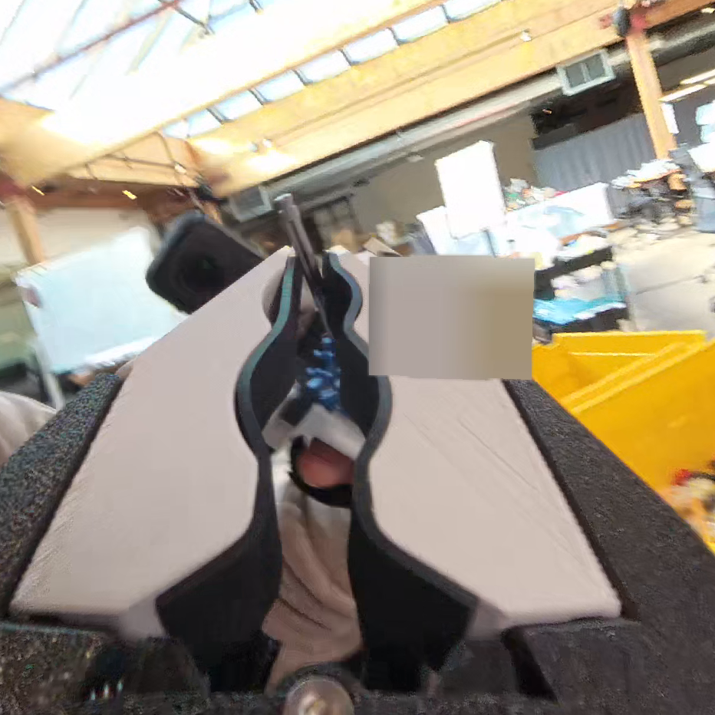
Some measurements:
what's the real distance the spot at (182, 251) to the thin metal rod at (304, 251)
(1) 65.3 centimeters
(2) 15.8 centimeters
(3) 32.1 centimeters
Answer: 2
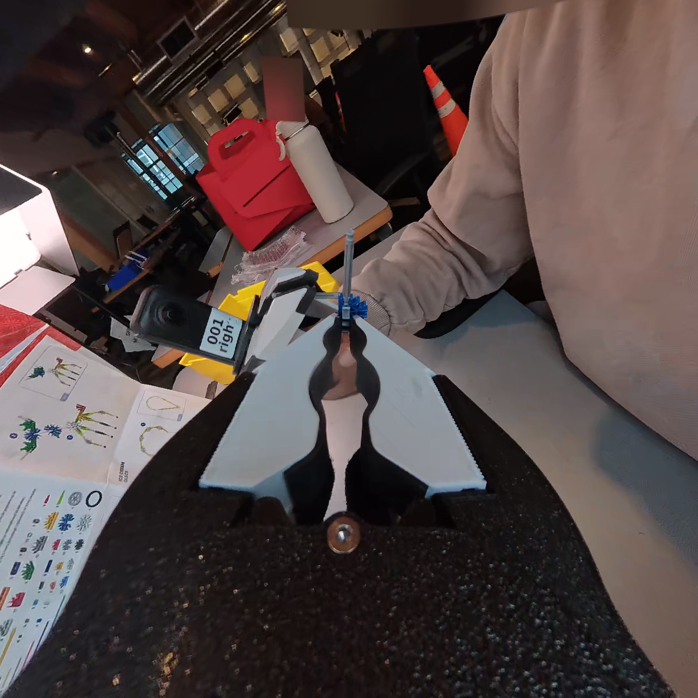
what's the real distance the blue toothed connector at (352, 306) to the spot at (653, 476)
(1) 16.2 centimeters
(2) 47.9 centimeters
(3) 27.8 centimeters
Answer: 3
